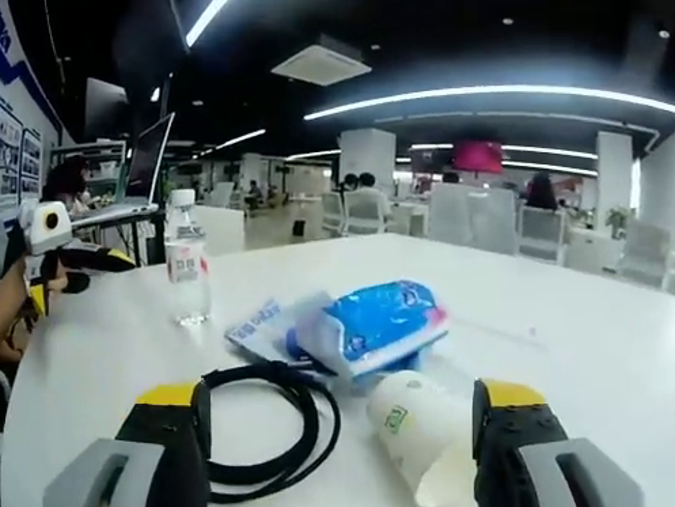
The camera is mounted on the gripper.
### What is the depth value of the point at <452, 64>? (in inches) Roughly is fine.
approx. 111 in

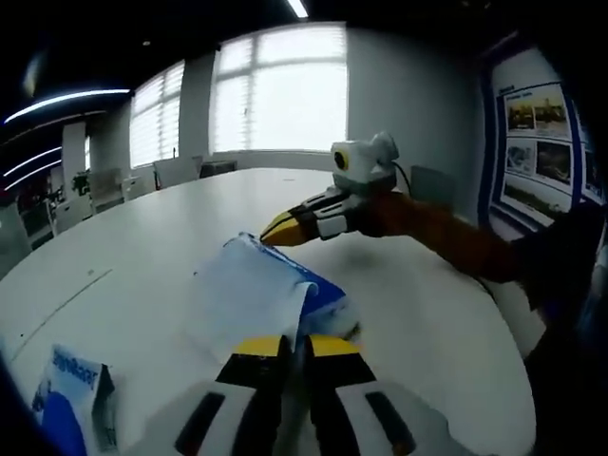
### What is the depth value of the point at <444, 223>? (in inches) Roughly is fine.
approx. 9 in

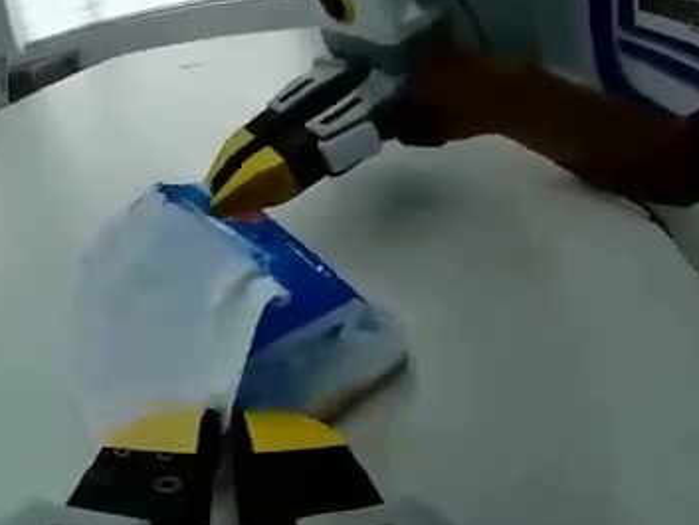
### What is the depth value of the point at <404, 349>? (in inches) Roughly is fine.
approx. 7 in

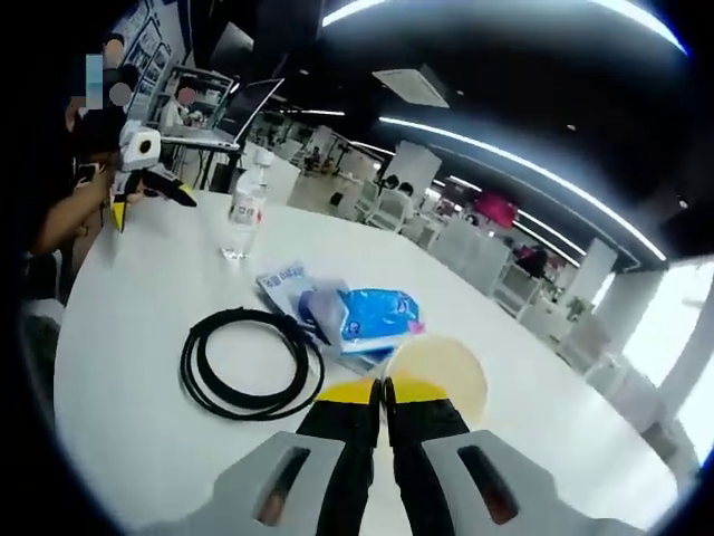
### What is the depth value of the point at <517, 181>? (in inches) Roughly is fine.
approx. 168 in

